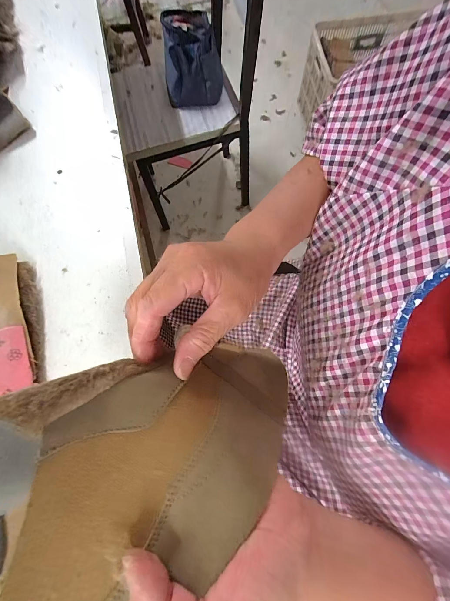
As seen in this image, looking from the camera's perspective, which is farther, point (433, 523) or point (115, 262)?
point (115, 262)

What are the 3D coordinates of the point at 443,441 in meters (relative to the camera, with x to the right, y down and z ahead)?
(0.141, 0.091, 0.168)

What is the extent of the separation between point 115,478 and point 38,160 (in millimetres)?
495

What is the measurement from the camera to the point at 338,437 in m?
0.221

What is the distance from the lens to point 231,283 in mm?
181

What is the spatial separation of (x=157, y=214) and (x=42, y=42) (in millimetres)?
609

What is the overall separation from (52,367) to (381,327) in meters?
0.357

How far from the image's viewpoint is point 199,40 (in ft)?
2.493

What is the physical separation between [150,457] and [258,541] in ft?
0.242

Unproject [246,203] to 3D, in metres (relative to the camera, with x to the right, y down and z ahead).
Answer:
(0.095, -0.432, 1.172)

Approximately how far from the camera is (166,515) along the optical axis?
14.0 cm

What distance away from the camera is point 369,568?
167mm

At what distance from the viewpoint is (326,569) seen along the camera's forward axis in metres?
0.149

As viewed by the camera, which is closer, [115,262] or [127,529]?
[127,529]

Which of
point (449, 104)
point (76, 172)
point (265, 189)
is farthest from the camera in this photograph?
point (265, 189)

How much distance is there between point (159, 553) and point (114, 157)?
481 mm

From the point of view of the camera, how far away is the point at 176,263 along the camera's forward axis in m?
0.170

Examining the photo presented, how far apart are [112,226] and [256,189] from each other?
35.13 inches

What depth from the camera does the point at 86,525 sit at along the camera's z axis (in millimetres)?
132

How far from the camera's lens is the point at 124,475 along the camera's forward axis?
0.143 m

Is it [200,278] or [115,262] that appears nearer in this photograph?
[200,278]

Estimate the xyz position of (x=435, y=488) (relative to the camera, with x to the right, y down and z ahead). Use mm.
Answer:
(134, 120, 165)

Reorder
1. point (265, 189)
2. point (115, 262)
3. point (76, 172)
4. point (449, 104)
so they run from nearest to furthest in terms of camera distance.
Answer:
point (449, 104) → point (115, 262) → point (76, 172) → point (265, 189)
